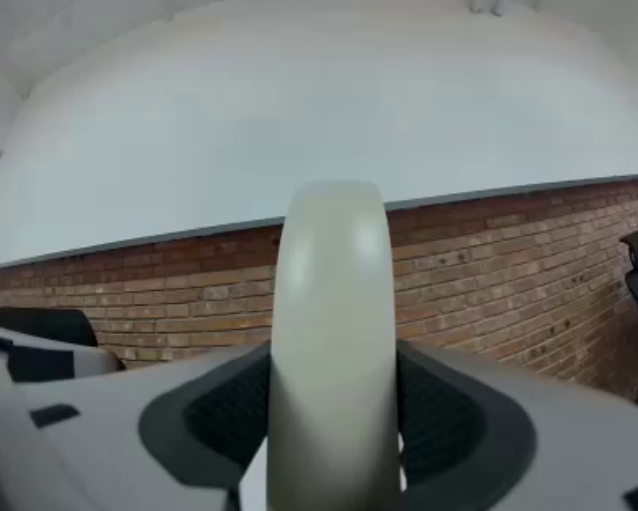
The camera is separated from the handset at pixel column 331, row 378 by 97mm.
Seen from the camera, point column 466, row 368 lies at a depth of 75mm.
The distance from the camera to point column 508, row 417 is 47mm.
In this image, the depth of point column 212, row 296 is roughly 963mm.
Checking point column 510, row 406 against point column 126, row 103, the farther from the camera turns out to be point column 126, row 103.
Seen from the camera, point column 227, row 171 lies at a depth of 893mm.
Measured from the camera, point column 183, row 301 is 968mm away.
